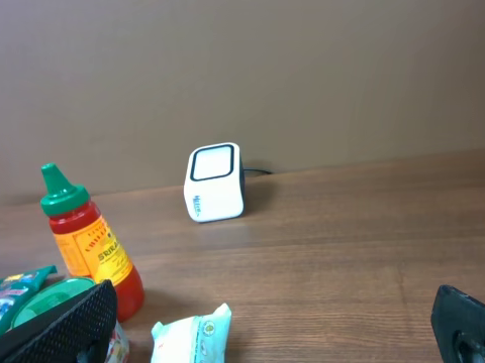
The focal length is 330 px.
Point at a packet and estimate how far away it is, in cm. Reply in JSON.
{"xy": [189, 339], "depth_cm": 27.0}
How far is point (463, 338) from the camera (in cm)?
8.0
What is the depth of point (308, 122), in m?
0.587
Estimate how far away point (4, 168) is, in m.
0.710
